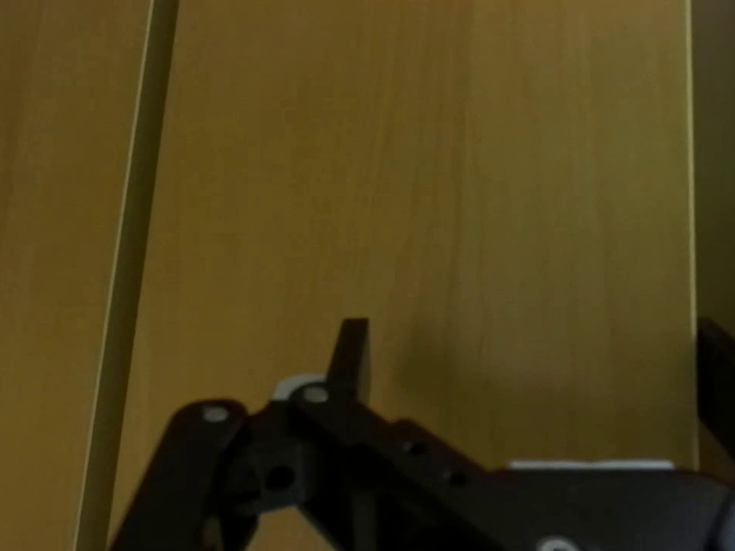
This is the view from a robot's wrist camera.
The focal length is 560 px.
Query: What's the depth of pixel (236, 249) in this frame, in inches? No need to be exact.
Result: 8
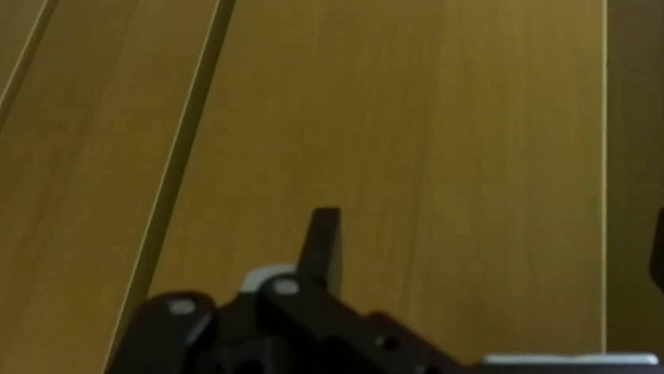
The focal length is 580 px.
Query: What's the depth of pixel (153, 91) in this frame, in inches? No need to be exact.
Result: 14
